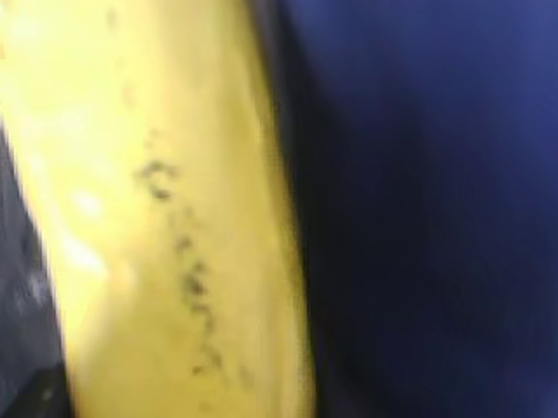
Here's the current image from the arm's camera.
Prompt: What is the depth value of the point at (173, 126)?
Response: 3.7 inches.

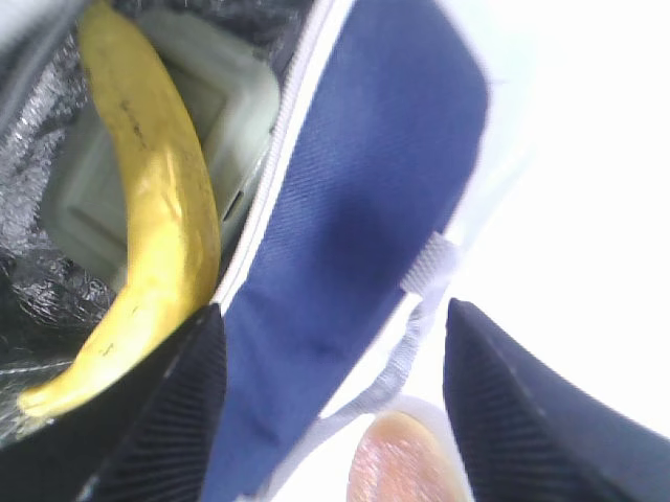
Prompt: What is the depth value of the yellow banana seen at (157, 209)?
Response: 8.9 inches.

